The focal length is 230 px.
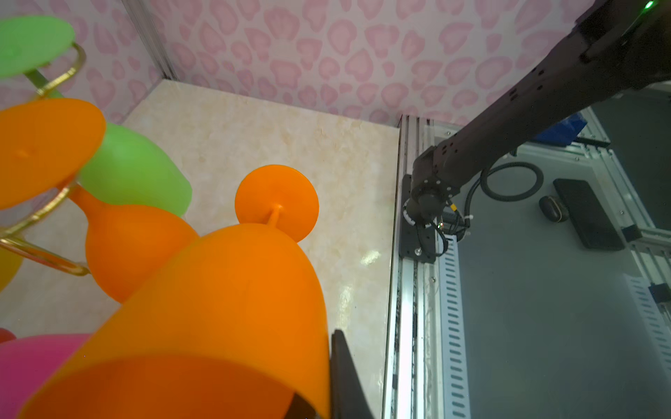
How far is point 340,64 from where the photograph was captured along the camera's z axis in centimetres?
61.8

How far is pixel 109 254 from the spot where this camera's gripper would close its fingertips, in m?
0.175

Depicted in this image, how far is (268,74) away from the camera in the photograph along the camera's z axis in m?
0.682

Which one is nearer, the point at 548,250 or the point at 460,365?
the point at 460,365

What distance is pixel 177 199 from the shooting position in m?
0.265

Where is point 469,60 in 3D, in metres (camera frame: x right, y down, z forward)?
(0.335, -0.326, 0.547)

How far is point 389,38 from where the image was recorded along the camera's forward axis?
1.803ft

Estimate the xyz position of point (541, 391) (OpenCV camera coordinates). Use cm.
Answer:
(34.1, 26.9, 37.0)

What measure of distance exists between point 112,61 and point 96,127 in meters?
0.683

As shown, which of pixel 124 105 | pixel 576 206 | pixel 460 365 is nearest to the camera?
pixel 460 365

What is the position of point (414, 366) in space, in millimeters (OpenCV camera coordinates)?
(143, 240, 382)

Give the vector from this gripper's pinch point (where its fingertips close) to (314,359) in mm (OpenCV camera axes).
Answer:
(-3, -13, -31)

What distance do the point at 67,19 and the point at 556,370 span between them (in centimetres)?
110.5

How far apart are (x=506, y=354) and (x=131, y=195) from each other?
568mm

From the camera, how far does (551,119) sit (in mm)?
248

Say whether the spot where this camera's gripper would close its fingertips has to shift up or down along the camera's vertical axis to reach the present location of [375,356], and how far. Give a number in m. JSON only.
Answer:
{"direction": "down", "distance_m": 0.173}

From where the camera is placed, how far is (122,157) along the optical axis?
0.688 ft

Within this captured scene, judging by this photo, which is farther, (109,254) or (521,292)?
(521,292)

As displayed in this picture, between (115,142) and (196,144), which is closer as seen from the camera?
(115,142)

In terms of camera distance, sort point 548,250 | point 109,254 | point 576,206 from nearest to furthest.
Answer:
point 109,254 → point 548,250 → point 576,206

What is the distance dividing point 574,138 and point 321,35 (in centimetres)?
75.3

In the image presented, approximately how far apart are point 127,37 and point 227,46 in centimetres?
24.4

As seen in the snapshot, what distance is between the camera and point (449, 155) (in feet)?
1.130

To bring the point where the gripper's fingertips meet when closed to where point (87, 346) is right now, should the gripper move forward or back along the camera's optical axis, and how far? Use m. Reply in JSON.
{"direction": "back", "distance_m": 0.043}

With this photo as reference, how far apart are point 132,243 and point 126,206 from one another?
2.7 cm

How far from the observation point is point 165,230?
0.622ft

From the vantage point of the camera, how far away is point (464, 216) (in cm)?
51.2
